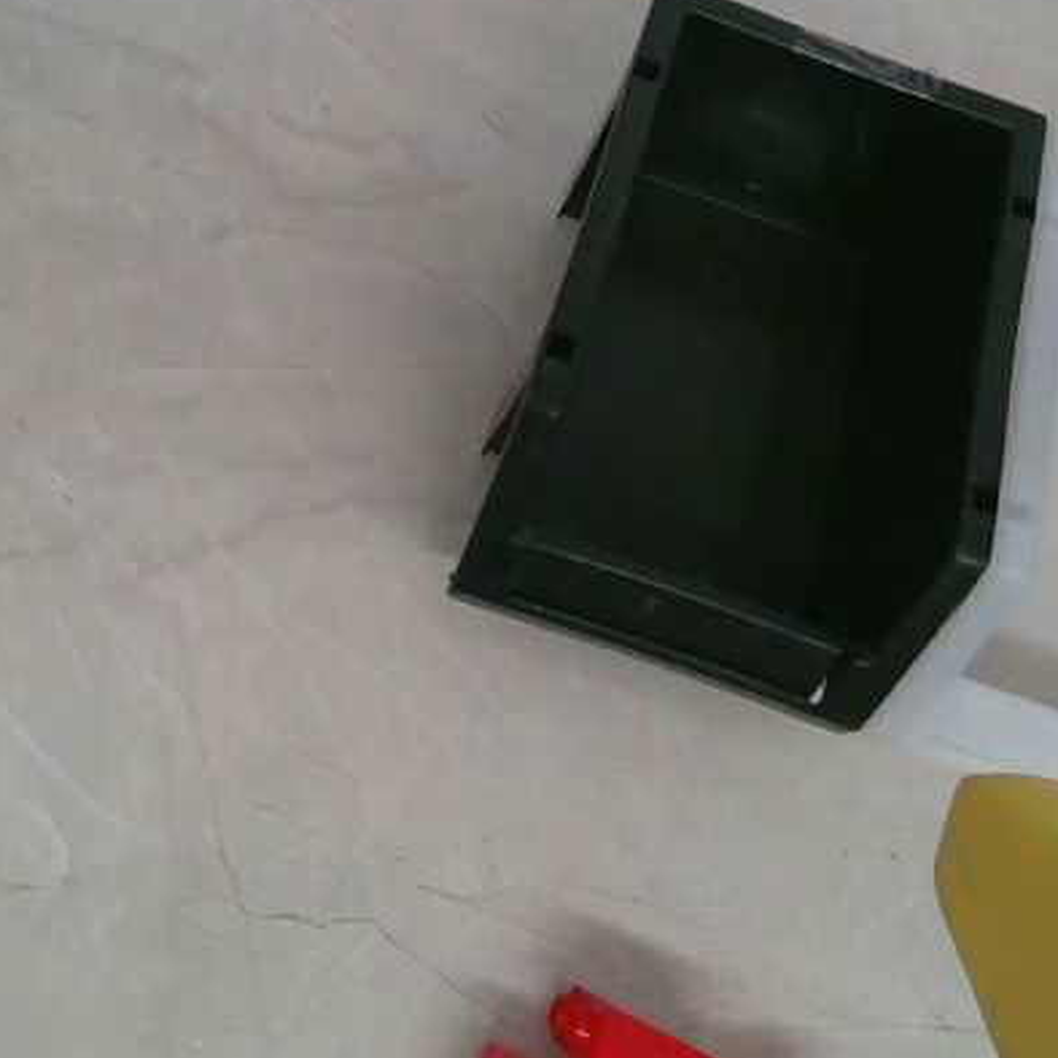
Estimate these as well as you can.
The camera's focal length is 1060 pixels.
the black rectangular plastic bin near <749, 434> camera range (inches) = 13.5
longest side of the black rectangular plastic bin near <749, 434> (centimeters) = 18.4
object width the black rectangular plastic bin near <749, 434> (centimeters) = 12.0
